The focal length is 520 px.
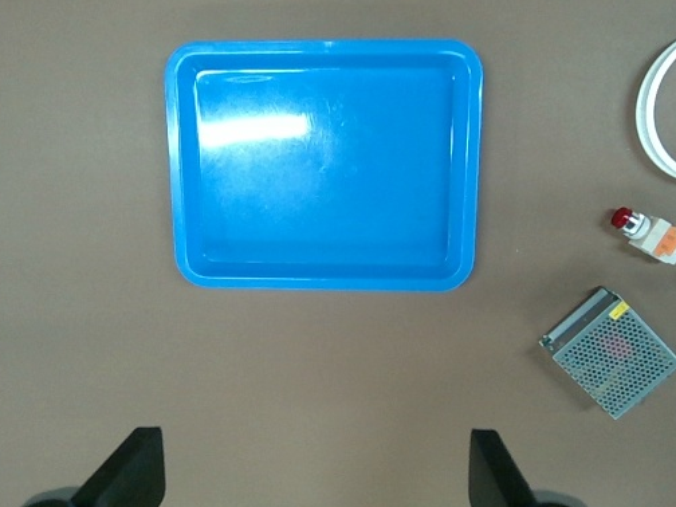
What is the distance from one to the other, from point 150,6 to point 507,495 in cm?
60.6

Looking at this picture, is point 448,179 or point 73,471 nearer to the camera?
point 448,179

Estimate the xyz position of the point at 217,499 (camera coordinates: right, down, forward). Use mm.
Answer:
(-156, 321, 673)

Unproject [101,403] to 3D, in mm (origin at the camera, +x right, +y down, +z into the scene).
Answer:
(-299, 189, 657)

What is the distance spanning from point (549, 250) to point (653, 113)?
0.183 meters

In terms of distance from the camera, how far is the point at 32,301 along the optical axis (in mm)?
638

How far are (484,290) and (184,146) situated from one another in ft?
1.236

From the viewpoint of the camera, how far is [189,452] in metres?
0.662

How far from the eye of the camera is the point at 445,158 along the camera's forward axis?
1.889 feet

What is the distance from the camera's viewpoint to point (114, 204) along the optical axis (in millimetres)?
609

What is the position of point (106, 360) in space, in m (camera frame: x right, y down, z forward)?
(-0.287, 0.132, 0.646)

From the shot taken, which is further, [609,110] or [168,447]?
[168,447]

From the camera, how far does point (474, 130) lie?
0.543 metres

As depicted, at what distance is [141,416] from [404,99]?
501 millimetres

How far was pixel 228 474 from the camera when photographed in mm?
665

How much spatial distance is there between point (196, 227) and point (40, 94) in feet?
0.749

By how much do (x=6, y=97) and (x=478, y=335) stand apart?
608mm

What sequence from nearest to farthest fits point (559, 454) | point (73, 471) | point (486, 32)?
point (486, 32)
point (559, 454)
point (73, 471)

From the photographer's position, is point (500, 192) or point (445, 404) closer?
point (500, 192)

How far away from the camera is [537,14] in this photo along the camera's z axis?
545mm

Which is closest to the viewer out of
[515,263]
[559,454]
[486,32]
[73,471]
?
[486,32]

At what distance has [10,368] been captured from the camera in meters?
0.656

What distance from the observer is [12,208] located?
24.32 inches
